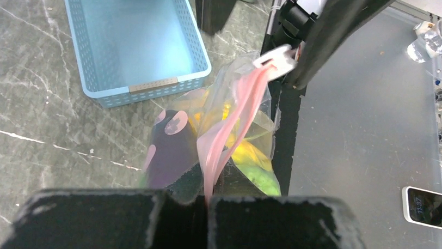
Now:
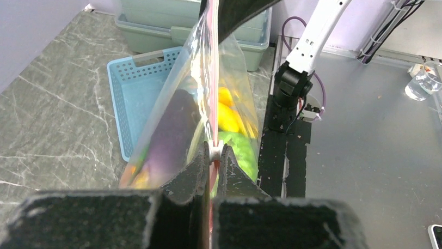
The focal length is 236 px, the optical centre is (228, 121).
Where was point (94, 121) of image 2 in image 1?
[44, 39]
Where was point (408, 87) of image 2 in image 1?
[412, 46]
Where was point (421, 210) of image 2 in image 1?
[400, 172]
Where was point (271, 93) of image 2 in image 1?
[268, 32]
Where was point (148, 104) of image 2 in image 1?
[118, 26]
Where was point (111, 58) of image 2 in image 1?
out of view
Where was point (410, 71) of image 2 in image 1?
[416, 28]
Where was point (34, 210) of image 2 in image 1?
on the gripper
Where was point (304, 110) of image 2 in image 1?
[303, 58]
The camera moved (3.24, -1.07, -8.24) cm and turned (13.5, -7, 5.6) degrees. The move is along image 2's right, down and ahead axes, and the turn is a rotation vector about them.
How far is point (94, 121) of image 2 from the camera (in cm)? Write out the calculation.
Same point in image 1: (44, 39)
Lens distortion: small
With the camera's turn undone = (44, 39) rotated by (-13.5, 7, -5.6) degrees = (89, 116)
Shift in x = 89 - 94 = -5 px, too small to triangulate
Depth: about 59.9 cm
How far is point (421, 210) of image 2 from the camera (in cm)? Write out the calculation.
Same point in image 1: (400, 172)
Lens distortion: small
With the camera's turn undone = (400, 172) rotated by (-13.5, 7, -5.6) degrees = (474, 221)
Shift in x = 474 - 421 = 53 px
Pixels from centre = 474 - 228 = 246 px
Depth = (focal length * move right - pixels from centre * move ahead) / shift = (236 * 3.24 - 246 * (-8.24)) / 53 = (764.64 - (-2027.04)) / 53 = 2791.68 / 53 = 52.7 cm
